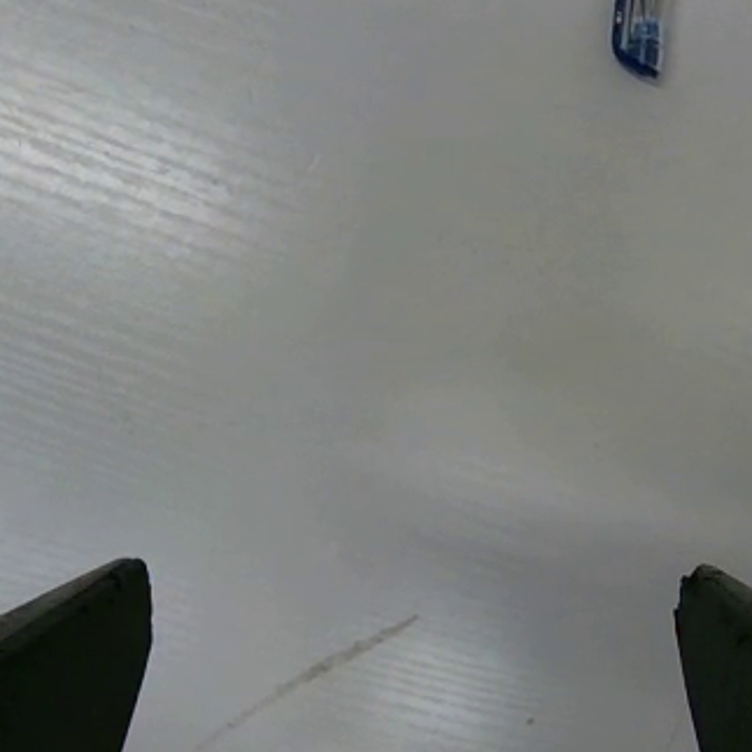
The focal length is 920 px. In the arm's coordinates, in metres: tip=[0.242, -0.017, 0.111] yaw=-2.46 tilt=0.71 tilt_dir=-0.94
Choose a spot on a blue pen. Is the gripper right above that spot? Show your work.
Blue pen: pixel (641, 59)
Spot straight below the gripper: (411, 476)
Offset right in the image: about 0.056 m
Offset up in the image: about 0.106 m
Image right, in the arm's axes = (cos(yaw), sin(yaw)) = (cos(-2.46), sin(-2.46)) = (-0.777, -0.630)
Image up, in the arm's axes = (-sin(yaw), cos(yaw)) = (0.630, -0.777)
Move = offset right * image right + offset up * image up = 0.056 * (-0.777, -0.630) + 0.106 * (0.630, -0.777) = (0.023, -0.118) m
Goal = tip + move = (0.242, -0.017) + (0.023, -0.118) = (0.265, -0.135) m
Distance to move = sqrt(0.023^2 + (-0.118)^2) = 0.120 m
Lined up (within 0.02 m)? 0.120 >= 0.02, so no
